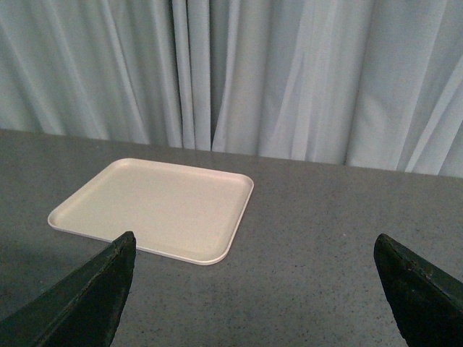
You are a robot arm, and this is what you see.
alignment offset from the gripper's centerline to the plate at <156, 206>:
14.2 cm left, then 23.0 cm down.
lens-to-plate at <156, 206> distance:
50.8 cm.
